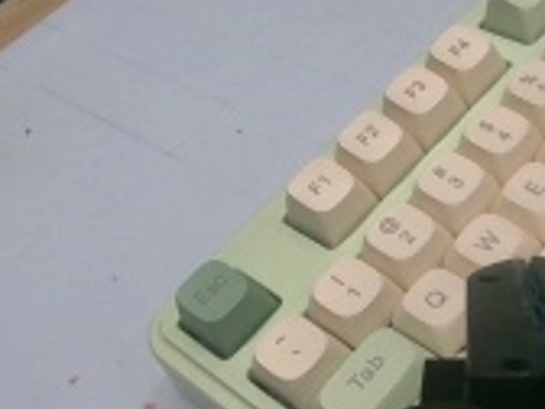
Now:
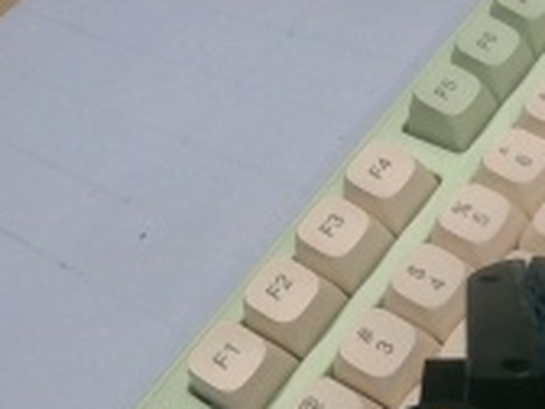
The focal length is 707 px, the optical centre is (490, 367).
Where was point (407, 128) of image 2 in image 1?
[483, 25]
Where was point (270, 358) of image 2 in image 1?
[356, 192]
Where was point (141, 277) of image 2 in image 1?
[236, 163]
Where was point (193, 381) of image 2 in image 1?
[288, 210]
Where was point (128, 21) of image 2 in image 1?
out of view
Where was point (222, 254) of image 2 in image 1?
[309, 146]
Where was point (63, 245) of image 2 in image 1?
[169, 138]
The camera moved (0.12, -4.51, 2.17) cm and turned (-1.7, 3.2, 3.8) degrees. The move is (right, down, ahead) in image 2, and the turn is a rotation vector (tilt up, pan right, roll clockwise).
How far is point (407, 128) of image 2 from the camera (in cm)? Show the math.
In image 1: (483, 25)
Lens distortion: small
Without the rotation = (483, 25) rotated by (1.7, -3.2, -3.8) degrees = (419, 0)
Disparity in y = 0 - 128 = -128 px
Pixels from centre = 0 - 367 = -367 px
Depth = (focal length * move down - pixels from centre * move ahead) / disparity = (707 * (-4.51) - (-367) * 2.17) / (-128) = (-3188.57 - (-796.39)) / (-128) = -2392.18 / (-128) = 18.7 cm
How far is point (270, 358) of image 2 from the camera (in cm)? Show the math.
In image 1: (356, 192)
Lens distortion: small
Without the rotation = (356, 192) rotated by (1.7, -3.2, -3.8) degrees = (301, 178)
Disparity in y = 178 - 358 = -180 px
Pixels from centre = 178 - 367 = -189 px
Depth = (focal length * move down - pixels from centre * move ahead) / disparity = (707 * (-4.51) - (-189) * 2.17) / (-180) = (-3188.57 - (-410.13)) / (-180) = -2778.44 / (-180) = 15.4 cm
